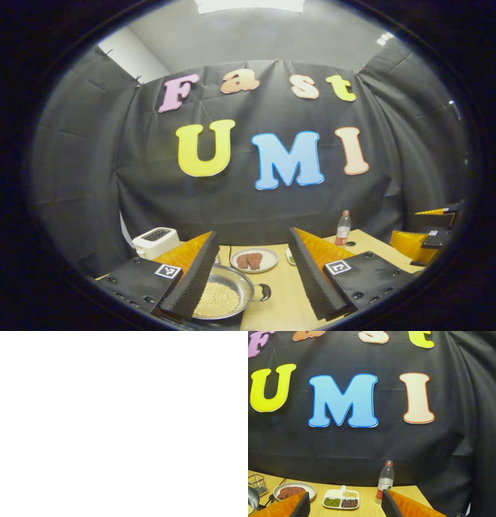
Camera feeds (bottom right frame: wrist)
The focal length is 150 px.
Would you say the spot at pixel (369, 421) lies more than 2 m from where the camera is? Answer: no
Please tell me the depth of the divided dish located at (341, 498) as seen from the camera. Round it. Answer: I'd estimate 54 cm.
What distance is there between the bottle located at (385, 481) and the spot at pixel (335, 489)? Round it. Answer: ~28 cm
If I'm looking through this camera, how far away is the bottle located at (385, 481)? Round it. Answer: Somewhere near 54 cm.
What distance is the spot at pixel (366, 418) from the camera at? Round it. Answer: Looks like 71 cm.
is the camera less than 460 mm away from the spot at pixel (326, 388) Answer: no
